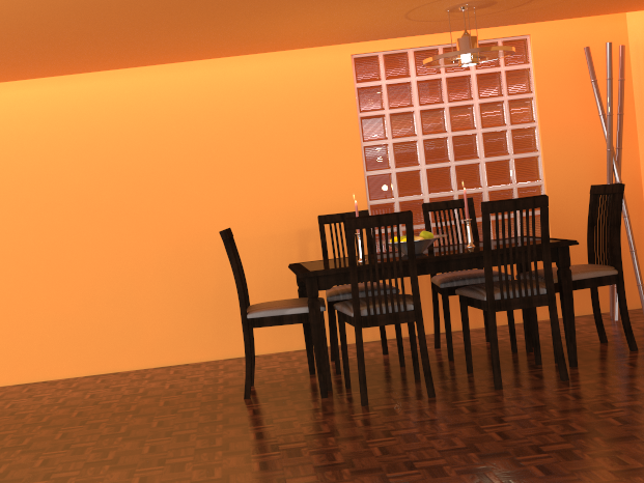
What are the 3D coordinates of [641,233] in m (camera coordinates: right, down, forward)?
(1.93, -0.05, 5.71)

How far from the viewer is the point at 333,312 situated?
4627mm

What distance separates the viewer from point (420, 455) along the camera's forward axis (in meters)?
3.11

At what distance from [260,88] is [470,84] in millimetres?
1256

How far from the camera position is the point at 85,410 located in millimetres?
4391

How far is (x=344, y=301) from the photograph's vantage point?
4.26 meters

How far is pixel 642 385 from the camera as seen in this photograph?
3.78 metres

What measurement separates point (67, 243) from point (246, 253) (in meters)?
1.06

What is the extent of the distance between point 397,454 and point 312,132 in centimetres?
273

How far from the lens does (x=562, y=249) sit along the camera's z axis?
4209mm

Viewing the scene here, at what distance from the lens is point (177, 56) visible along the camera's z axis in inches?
188

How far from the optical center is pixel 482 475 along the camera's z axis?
2.84 metres

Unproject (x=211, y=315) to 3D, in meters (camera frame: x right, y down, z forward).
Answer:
(-0.66, 0.44, 5.46)

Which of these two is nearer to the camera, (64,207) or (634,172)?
(64,207)

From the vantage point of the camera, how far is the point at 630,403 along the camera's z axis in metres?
3.51

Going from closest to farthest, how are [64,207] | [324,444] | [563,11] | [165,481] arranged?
[165,481] → [324,444] → [563,11] → [64,207]

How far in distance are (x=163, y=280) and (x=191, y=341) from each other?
1.32ft

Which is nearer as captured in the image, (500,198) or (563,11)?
(563,11)

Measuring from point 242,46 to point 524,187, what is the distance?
1990 mm

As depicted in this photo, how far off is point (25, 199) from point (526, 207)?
9.70 feet

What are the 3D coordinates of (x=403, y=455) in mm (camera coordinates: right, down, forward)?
(276, 724, 3126)

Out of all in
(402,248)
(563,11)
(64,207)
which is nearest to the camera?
(402,248)

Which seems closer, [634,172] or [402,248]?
[402,248]
